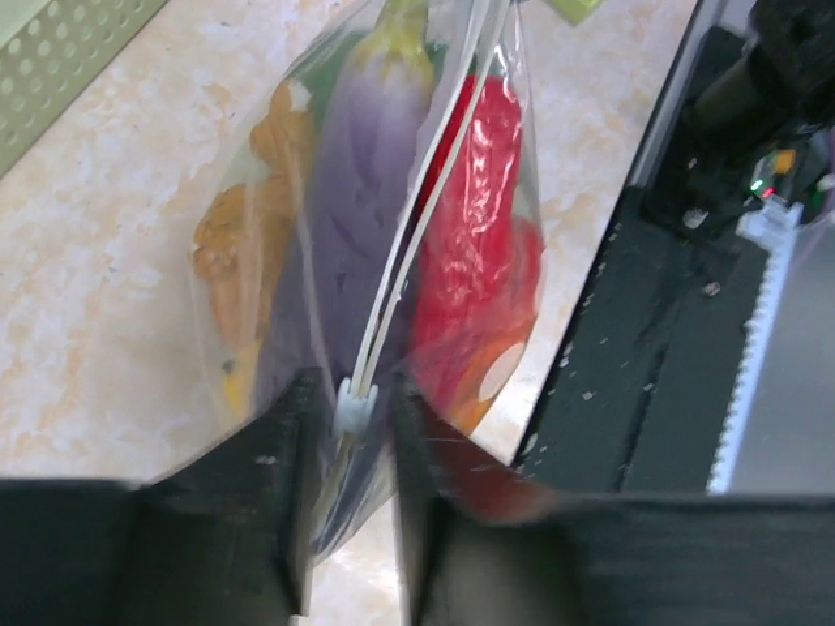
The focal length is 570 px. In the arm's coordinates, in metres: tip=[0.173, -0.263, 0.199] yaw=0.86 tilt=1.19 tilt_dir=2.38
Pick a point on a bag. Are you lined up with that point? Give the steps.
Bag: at (367, 251)
Going straight down, the gripper lands at: (350, 386)
Gap right in the picture ≈ 0.003 m
Gap up in the picture ≈ 0.033 m
Picture right, in the arm's axes = (cos(yaw), sin(yaw)) = (cos(0.86), sin(0.86)) = (0.652, 0.758)
Picture up, in the arm's axes = (-sin(yaw), cos(yaw)) = (-0.758, 0.652)
Move = gap right × picture right + gap up × picture up = 0.003 × (0.652, 0.758) + 0.033 × (-0.758, 0.652) = (-0.023, 0.024) m
Target = tip + move = (0.173, -0.263) + (-0.023, 0.024) = (0.150, -0.239) m
Distance to move = √((-0.023)² + 0.024²) = 0.033 m
Lined up (within 0.02 m)? 0.033 ≥ 0.02, so no
